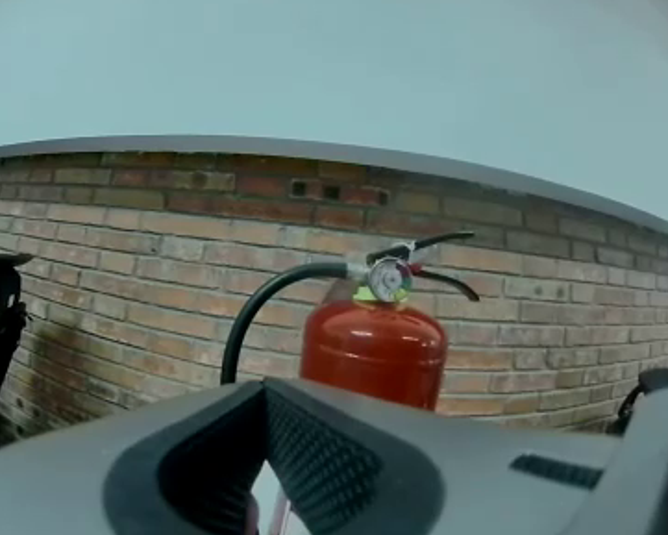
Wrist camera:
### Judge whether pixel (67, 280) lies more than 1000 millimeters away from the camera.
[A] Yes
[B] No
[B] No

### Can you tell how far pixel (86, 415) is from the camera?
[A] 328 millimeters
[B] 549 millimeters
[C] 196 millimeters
[B] 549 millimeters

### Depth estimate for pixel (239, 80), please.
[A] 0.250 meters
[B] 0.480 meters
[B] 0.480 meters

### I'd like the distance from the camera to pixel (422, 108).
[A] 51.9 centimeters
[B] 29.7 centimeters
[A] 51.9 centimeters

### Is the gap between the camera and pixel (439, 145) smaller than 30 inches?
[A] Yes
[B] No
[A] Yes

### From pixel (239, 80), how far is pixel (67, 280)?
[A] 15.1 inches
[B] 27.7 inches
[B] 27.7 inches

